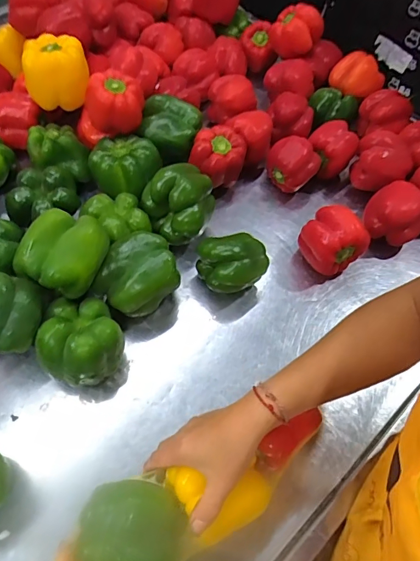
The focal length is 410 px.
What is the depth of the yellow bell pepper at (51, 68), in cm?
64.8
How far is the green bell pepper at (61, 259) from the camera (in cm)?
48.7
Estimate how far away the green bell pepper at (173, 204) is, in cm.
61.3
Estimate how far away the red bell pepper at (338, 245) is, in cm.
60.6
